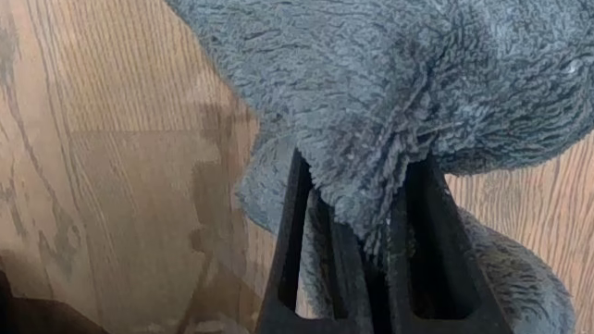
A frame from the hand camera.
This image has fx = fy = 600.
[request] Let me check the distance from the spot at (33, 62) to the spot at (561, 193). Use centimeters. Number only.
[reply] 44
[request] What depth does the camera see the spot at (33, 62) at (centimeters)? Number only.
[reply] 48
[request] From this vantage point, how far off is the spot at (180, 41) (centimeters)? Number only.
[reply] 47
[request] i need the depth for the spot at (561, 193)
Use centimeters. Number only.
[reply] 47
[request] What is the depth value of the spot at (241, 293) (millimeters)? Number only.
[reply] 547
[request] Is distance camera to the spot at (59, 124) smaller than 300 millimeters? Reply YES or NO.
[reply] NO
